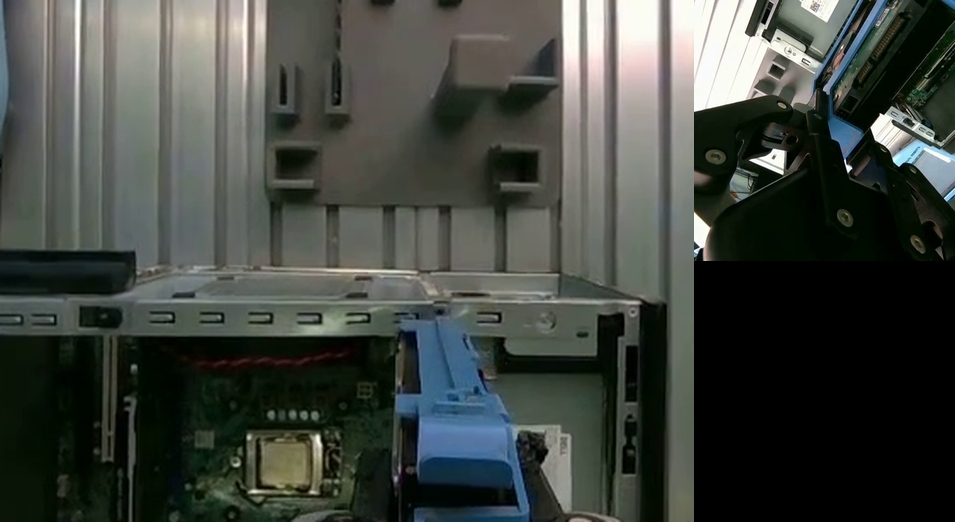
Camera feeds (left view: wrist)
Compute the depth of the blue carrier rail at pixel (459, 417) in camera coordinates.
139 millimetres

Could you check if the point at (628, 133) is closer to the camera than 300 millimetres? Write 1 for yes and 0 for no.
0

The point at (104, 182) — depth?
484 millimetres

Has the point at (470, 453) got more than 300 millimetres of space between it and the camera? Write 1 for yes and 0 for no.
0

